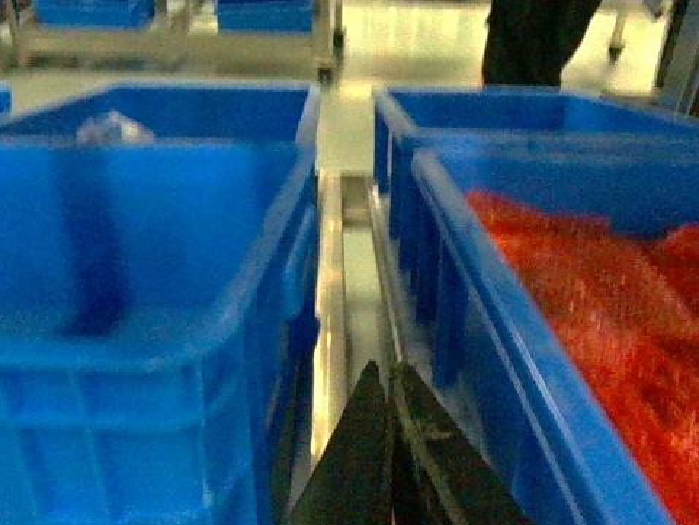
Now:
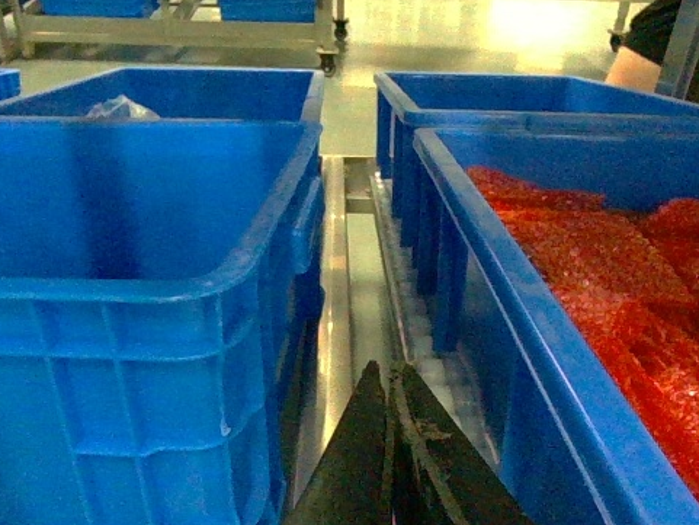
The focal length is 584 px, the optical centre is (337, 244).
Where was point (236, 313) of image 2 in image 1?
[219, 373]
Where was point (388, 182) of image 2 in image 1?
[386, 199]
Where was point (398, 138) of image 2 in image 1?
[396, 161]
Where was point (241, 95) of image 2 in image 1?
[237, 110]
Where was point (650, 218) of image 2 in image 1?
[658, 245]
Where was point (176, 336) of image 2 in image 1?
[153, 403]
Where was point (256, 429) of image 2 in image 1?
[242, 493]
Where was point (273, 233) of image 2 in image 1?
[263, 276]
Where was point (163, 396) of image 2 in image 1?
[140, 465]
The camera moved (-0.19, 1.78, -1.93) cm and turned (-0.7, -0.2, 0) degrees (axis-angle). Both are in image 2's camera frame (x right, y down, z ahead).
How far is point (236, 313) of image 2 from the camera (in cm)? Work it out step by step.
In image 1: (219, 373)
Lens distortion: small
Without the rotation = (219, 373) rotated by (0.7, 0.2, 0) degrees = (221, 365)
Disparity in y = 365 − 313 = 52 px
Pixels from centre = 365 − 244 = 121 px
Depth = (focal length × move down − pixels from centre × move ahead) / disparity = (584 × 1.78 − 121 × (-1.93)) / 52 = (1039.52 − (-233.53)) / 52 = 1273.05 / 52 = 24.5 cm
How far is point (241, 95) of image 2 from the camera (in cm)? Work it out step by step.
In image 1: (237, 110)
Lens distortion: small
Without the rotation = (237, 110) rotated by (0.7, 0.2, 0) degrees = (239, 103)
Disparity in y = 103 − 95 = 8 px, too small to triangulate
Estimated depth ≈ 97.6 cm
